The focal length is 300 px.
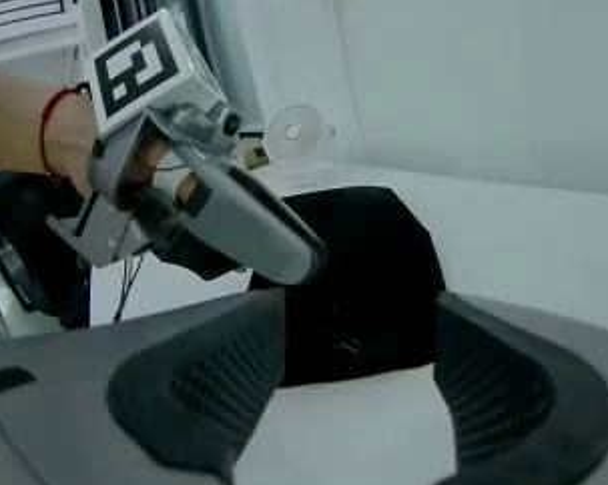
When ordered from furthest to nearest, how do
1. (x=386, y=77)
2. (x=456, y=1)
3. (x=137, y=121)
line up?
(x=386, y=77) → (x=456, y=1) → (x=137, y=121)

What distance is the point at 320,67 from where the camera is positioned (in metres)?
0.702

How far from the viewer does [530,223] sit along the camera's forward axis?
0.332 m

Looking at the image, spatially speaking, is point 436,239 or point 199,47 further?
point 199,47

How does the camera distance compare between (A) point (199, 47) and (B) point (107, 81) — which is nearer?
(B) point (107, 81)

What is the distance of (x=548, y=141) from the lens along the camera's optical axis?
0.409 m

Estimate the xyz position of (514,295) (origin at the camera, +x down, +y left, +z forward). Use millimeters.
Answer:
(63, -199, 260)

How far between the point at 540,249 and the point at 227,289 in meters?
0.397

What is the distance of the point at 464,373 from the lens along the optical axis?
0.265 ft

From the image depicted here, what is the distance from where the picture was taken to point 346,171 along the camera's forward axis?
0.718 metres

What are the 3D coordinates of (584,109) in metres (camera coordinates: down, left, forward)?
(-0.191, -0.462, 0.334)

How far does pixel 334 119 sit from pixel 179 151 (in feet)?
2.201

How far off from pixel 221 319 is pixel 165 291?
1.387ft

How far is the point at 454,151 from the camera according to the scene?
1.832 feet

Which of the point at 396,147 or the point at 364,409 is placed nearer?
the point at 364,409

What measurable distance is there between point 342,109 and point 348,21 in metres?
0.228

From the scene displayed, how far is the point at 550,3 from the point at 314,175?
2.050 ft

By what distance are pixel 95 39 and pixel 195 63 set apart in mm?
4625

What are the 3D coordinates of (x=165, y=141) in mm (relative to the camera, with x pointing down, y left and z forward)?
(-56, 85, 171)

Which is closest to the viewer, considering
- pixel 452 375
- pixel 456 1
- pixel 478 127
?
pixel 452 375

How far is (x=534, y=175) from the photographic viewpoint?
46.3cm

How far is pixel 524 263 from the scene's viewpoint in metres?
0.287

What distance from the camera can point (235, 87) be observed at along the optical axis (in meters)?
1.635
